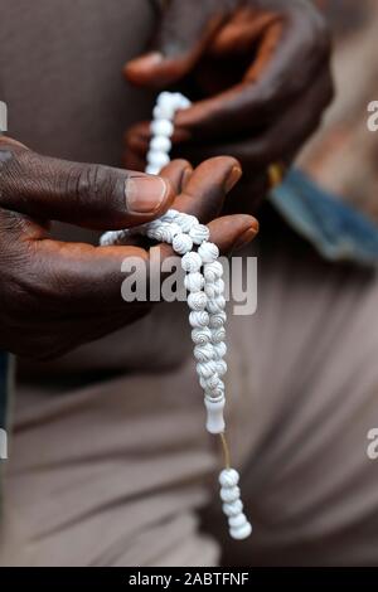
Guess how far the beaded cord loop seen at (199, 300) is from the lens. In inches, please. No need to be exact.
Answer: I'd say 23in.
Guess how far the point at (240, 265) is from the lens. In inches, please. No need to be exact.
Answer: I'd say 33in.
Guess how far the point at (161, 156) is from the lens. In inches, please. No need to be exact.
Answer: I'd say 28in.
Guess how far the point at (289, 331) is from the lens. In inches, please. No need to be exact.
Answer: I'd say 34in.
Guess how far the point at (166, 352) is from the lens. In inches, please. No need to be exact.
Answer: I'd say 31in.
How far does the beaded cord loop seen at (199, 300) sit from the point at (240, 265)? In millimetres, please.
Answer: Looks like 254mm.
